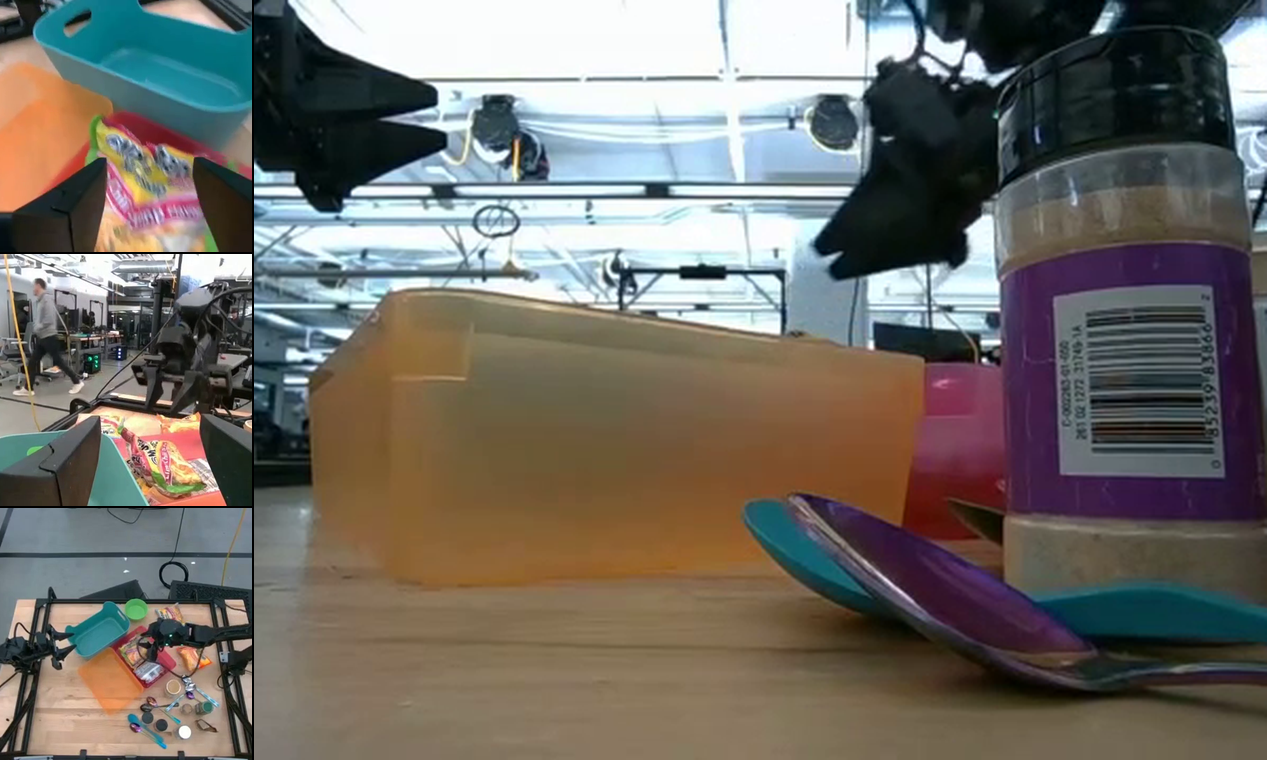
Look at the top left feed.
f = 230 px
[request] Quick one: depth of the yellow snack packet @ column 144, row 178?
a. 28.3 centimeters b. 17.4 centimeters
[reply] b. 17.4 centimeters
